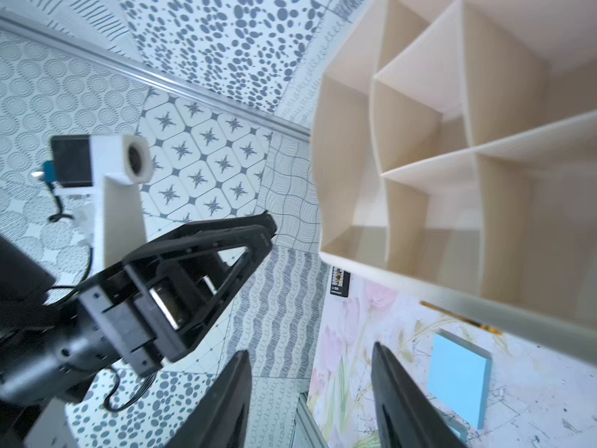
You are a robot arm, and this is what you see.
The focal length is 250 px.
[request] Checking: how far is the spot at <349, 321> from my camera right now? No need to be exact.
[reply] 60 centimeters
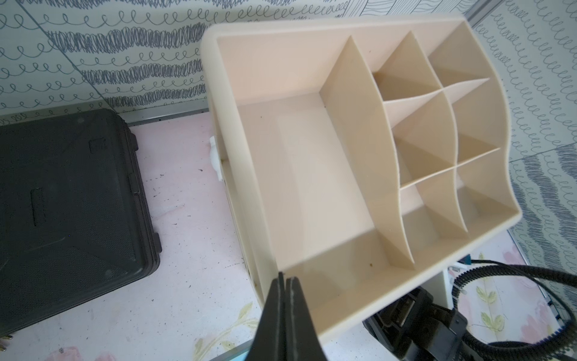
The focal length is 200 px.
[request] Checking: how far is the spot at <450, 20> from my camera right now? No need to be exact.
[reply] 17 centimeters
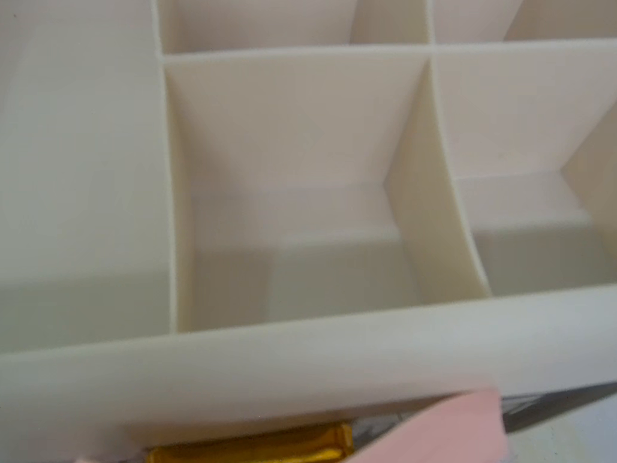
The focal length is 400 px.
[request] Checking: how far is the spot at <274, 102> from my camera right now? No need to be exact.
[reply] 9 centimeters
